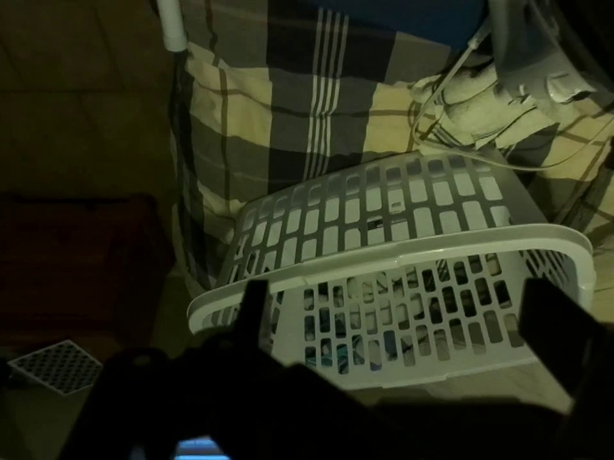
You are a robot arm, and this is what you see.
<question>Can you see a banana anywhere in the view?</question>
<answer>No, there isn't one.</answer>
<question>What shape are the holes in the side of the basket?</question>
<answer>Elongated, with rounded ends</answer>
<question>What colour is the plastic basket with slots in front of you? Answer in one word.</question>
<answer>White</answer>
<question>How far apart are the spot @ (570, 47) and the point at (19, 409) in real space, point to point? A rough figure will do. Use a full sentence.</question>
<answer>The straight-line distance between the spot @ (570, 47) and the point at (19, 409) is 195 centimeters.</answer>
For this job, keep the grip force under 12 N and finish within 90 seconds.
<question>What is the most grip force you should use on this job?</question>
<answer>You should keep the grip force under 12 N.</answer>
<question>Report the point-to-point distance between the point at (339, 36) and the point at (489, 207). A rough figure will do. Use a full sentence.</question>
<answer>Measured in 3D, the distance from the point at (339, 36) to the point at (489, 207) is 29 centimeters.</answer>
